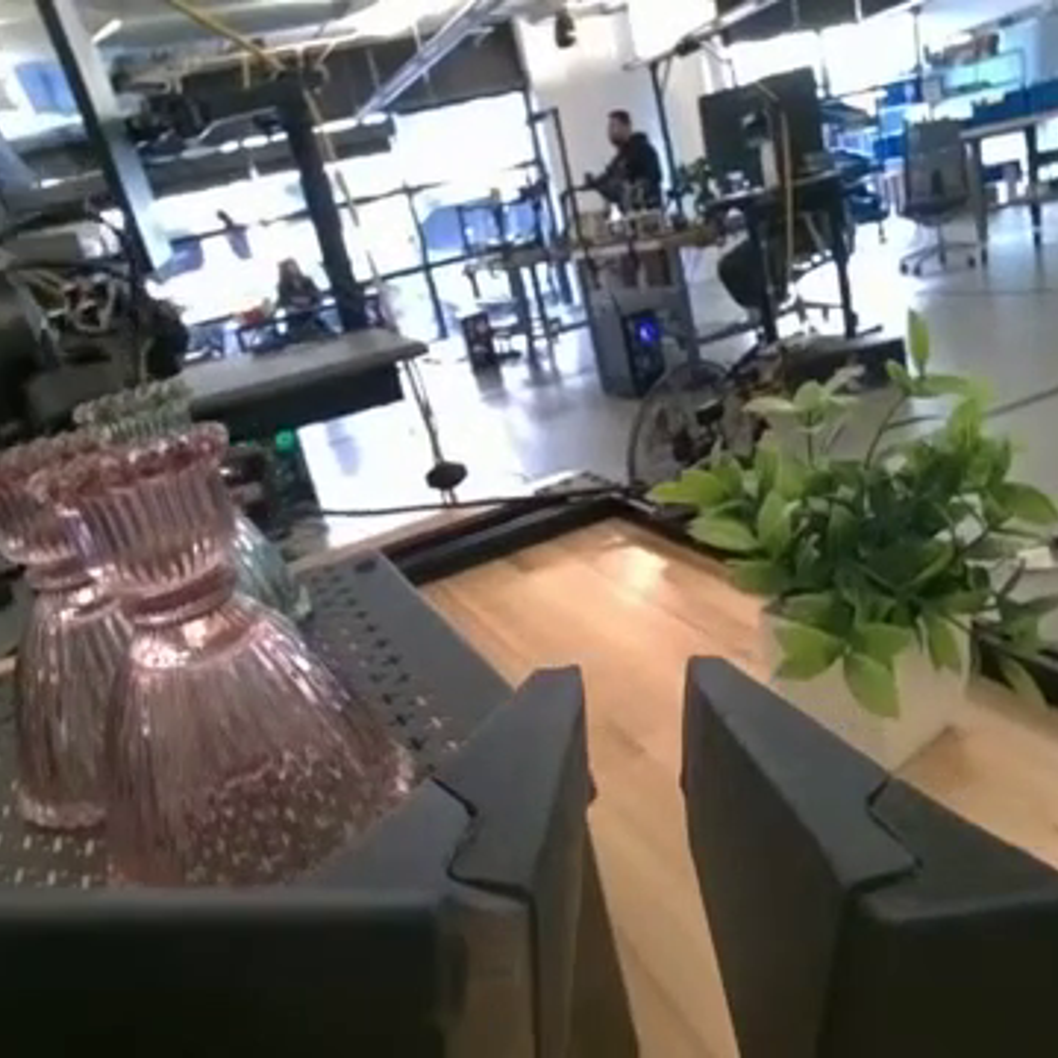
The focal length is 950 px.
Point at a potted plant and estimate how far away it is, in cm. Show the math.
Pixel: (868, 539)
Edge pixels: (785, 397), (968, 674)
Apparent size = √((968 − 785)² + (674 − 397)²) = 332 px
Real size ≈ 13.4 cm
Distance = focal length × real size / apparent size = 950 × 13.4 / 332 = 38.3 cm
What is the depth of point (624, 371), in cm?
482.4
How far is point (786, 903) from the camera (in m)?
0.071
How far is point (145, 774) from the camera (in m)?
0.192
